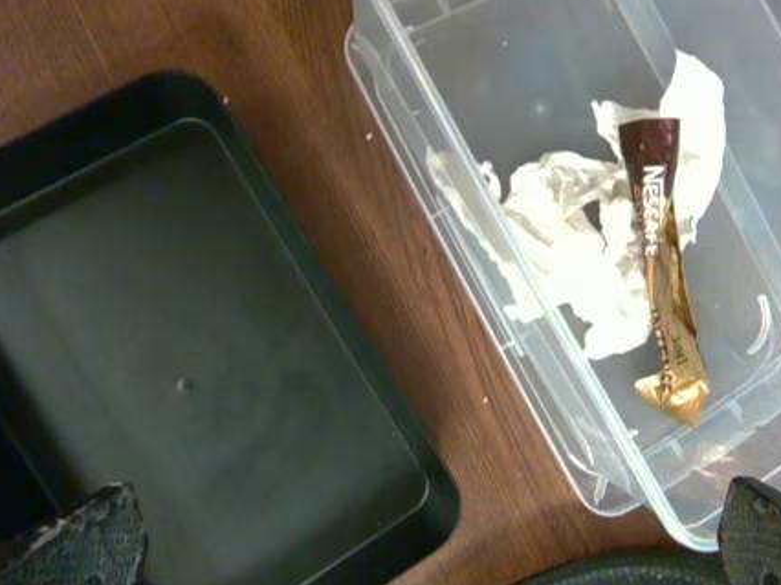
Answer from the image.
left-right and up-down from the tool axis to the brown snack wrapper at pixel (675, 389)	Right: 0.135 meters, down: 0.121 meters
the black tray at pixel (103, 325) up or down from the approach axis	Down
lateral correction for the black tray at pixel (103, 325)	Left: 0.174 meters
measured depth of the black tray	0.309 meters
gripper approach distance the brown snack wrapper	0.212 meters
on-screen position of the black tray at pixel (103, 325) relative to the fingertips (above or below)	Above
